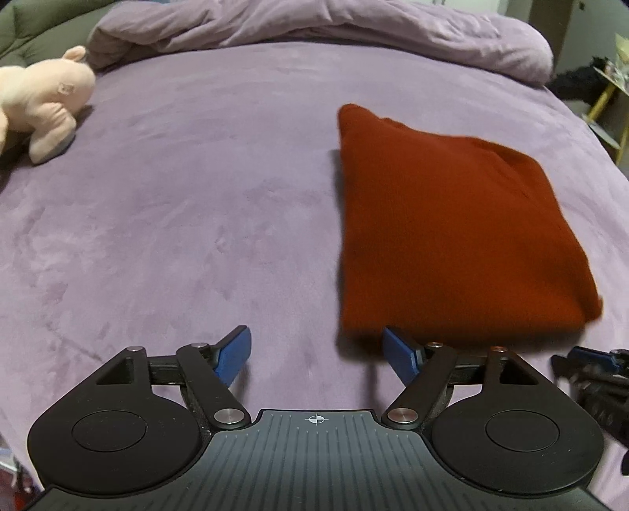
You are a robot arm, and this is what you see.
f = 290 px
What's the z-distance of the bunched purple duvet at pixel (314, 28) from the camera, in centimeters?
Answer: 65.5 centimeters
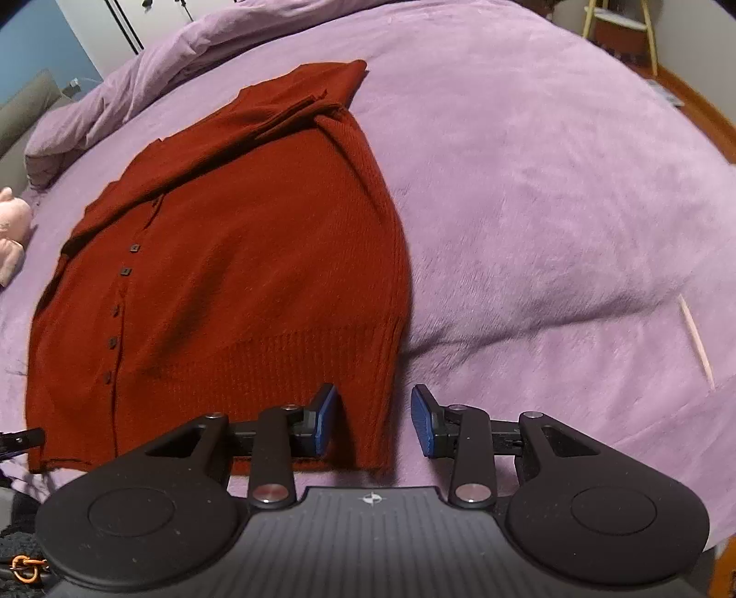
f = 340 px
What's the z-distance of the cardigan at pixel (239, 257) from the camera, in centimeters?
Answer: 22.0 centimeters
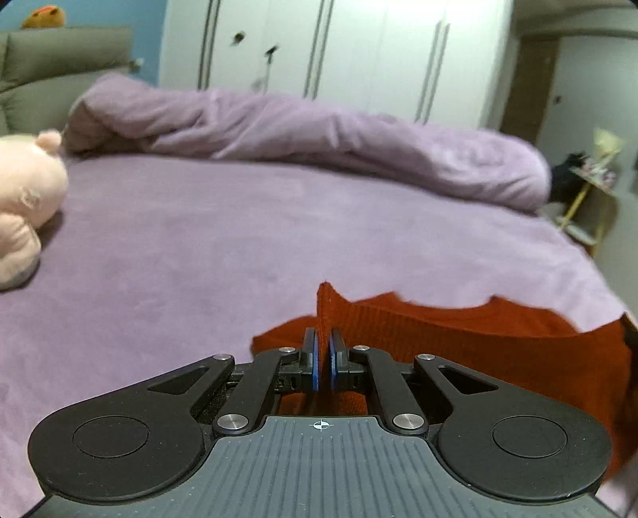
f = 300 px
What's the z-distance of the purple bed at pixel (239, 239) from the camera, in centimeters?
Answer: 43.6 centimeters
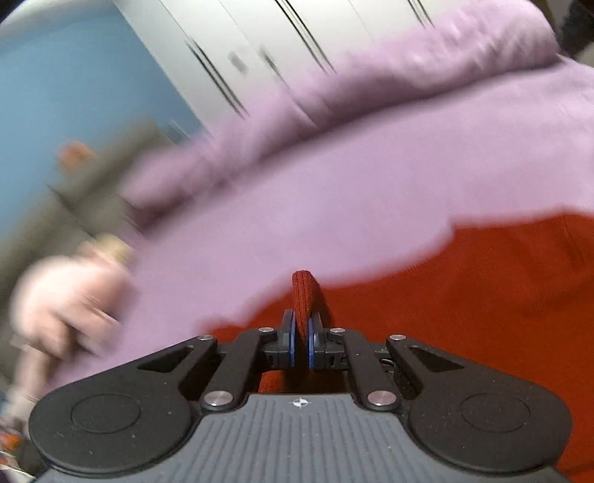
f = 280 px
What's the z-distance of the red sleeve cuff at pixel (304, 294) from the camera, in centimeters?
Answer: 15.7 centimeters
